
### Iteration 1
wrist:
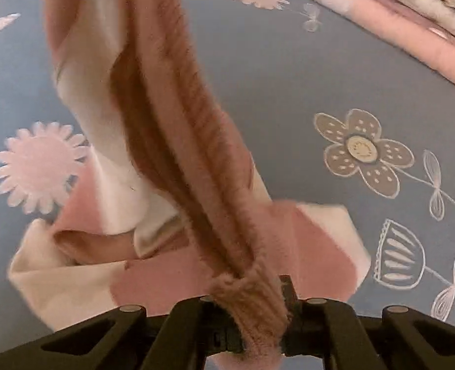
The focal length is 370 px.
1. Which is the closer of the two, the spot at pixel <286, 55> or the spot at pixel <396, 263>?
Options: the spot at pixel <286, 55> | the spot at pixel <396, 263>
the spot at pixel <396, 263>

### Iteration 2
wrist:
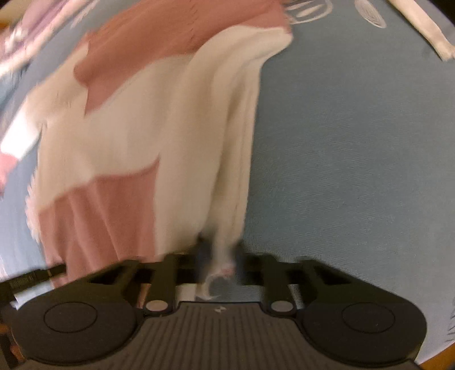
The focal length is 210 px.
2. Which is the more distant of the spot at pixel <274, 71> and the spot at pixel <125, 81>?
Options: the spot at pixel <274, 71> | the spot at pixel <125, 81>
the spot at pixel <125, 81>
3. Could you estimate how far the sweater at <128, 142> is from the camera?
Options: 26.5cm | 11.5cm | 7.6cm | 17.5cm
17.5cm

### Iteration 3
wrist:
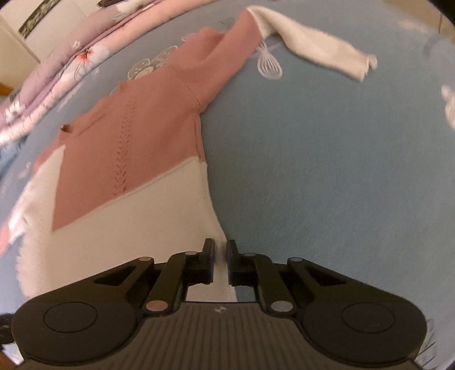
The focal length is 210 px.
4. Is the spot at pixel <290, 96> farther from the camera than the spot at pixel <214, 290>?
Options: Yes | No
Yes
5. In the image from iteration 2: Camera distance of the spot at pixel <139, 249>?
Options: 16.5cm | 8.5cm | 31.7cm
16.5cm
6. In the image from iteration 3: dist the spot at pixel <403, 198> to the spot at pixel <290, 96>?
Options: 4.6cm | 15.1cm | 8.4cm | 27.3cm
15.1cm
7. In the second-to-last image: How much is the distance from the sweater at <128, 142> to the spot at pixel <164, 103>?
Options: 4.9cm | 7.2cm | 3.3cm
4.9cm
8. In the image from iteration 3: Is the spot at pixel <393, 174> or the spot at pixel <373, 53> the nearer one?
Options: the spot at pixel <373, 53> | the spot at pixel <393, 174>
the spot at pixel <393, 174>
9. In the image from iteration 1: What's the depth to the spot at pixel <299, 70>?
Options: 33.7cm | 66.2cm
66.2cm
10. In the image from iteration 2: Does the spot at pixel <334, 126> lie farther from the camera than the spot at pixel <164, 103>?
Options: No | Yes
No
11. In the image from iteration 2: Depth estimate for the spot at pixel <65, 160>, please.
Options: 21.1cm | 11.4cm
21.1cm
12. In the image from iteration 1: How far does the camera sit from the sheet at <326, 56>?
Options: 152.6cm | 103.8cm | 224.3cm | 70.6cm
70.6cm
